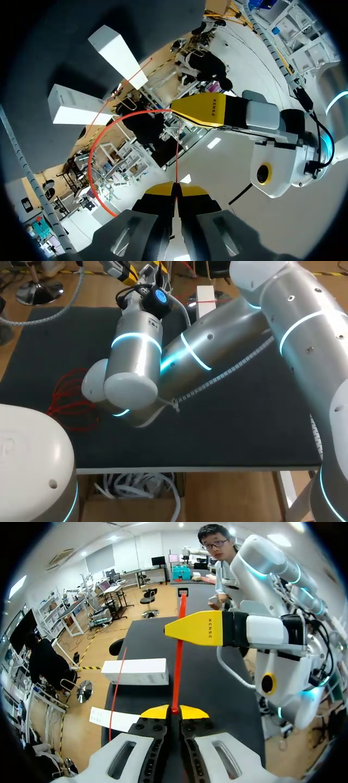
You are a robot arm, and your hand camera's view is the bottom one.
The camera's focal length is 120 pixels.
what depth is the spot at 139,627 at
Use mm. I'd estimate 767 mm.
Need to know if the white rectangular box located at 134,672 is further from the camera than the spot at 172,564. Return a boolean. False
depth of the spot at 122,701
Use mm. Somewhere near 439 mm.
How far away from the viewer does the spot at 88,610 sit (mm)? Approximately 3038 mm.
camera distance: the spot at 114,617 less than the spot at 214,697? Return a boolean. False
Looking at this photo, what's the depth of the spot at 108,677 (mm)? Approximately 432 mm.
